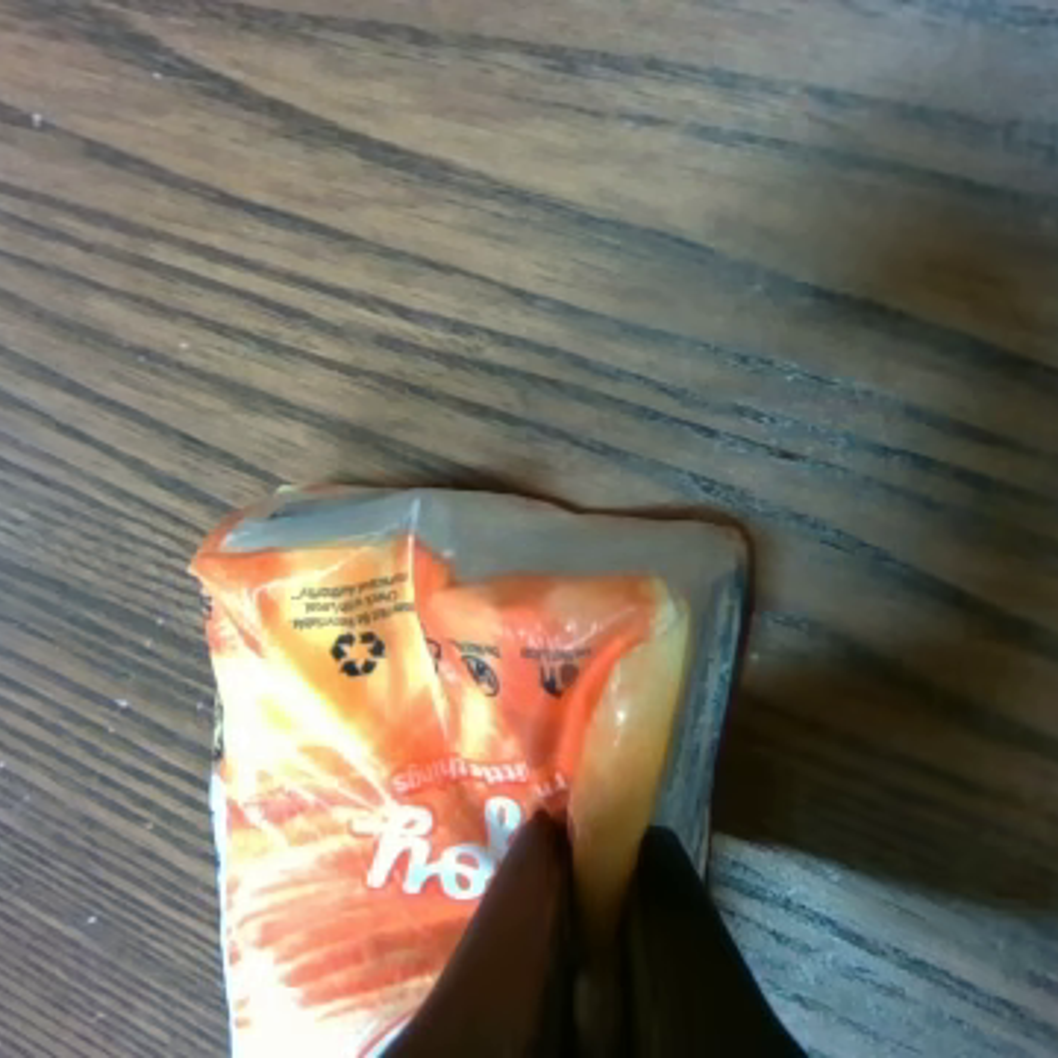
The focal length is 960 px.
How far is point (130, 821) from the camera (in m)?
0.134
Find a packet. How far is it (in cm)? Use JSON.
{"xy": [474, 642], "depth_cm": 9.2}
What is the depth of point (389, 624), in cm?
9.7
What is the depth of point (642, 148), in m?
0.094
